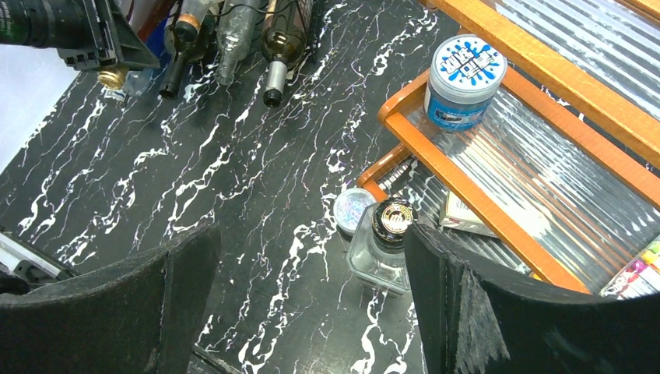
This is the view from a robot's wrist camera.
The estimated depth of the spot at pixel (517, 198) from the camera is 326 mm.
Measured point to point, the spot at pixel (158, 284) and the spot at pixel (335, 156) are 452 mm apart.
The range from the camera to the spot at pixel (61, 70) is 674 mm.
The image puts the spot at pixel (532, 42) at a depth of 217 mm.
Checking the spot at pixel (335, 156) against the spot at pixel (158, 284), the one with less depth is the spot at pixel (158, 284).
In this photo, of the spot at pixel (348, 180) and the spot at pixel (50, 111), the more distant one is the spot at pixel (50, 111).
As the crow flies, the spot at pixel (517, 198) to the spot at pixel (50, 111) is 815 mm.
